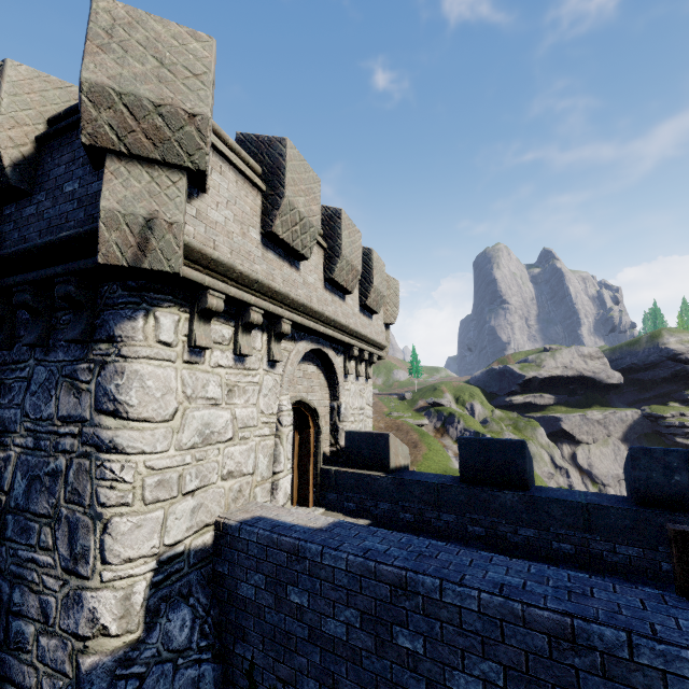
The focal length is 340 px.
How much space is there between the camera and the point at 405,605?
12.1ft

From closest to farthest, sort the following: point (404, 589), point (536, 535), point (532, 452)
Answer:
1. point (404, 589)
2. point (536, 535)
3. point (532, 452)

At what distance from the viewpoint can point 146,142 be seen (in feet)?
13.7

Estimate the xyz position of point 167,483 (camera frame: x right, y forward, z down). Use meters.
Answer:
(-2.40, 4.66, 1.89)

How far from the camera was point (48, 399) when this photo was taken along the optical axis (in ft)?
16.1

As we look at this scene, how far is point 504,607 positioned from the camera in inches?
126

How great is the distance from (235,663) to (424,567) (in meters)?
3.30

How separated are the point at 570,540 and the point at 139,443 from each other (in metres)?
7.26

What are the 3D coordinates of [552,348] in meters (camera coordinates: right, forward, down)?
(45.58, 75.38, 0.82)

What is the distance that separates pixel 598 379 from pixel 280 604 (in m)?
80.6

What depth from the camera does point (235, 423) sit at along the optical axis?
19.6ft

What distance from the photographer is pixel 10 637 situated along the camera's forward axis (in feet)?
14.8

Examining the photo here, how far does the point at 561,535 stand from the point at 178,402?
697 cm

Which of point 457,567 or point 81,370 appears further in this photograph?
point 81,370

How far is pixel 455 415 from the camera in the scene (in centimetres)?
5881

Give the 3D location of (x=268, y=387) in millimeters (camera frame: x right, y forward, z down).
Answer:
(-1528, 6938, 856)

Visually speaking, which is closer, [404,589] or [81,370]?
[404,589]

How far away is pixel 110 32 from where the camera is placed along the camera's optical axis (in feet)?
13.2

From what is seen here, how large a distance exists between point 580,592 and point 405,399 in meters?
73.6

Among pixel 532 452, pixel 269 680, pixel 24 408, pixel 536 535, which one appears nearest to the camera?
pixel 269 680

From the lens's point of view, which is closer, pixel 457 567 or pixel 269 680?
pixel 457 567

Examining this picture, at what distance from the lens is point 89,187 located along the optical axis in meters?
4.44

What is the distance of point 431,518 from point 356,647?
159 inches
